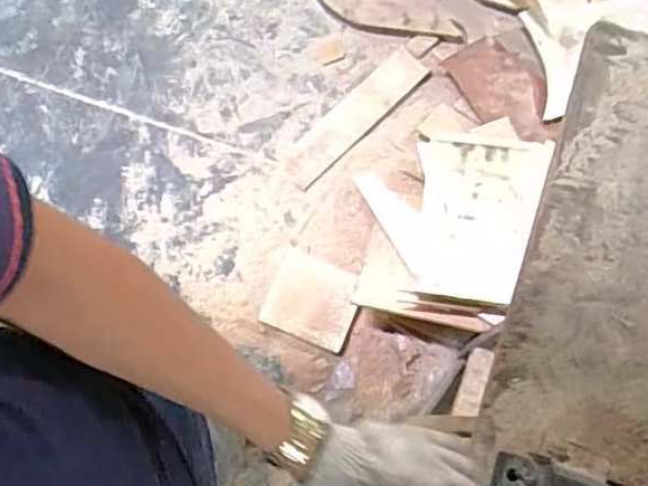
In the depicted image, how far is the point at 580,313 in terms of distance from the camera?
2.111 ft

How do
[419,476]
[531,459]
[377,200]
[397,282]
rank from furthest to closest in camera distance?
[377,200], [397,282], [531,459], [419,476]

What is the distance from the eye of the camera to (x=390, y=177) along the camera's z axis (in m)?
1.432

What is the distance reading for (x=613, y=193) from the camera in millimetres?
683

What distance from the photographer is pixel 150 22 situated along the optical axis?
1.551 metres

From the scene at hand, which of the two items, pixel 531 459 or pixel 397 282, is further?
pixel 397 282

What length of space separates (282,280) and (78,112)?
63.5 cm

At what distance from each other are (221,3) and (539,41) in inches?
28.92

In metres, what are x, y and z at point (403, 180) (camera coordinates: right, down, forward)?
(0.175, -0.137, 1.427)

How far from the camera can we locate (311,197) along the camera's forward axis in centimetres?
143.9

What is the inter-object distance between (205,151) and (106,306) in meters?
1.113

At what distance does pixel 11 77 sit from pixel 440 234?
1.075m

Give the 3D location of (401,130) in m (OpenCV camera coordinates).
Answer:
(0.175, -0.255, 1.471)

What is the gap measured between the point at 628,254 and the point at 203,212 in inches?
37.82

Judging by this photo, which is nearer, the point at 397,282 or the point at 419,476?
the point at 419,476

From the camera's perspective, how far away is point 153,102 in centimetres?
150.6

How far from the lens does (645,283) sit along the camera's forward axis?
657 mm

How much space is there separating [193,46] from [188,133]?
0.222 m

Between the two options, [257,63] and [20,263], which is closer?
[20,263]

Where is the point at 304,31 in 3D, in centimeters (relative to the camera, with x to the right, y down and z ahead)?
(-4.7, -49.8, 152.8)

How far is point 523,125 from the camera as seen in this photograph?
1444mm

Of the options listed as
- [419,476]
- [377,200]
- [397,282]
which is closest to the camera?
[419,476]

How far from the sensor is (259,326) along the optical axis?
1.338m
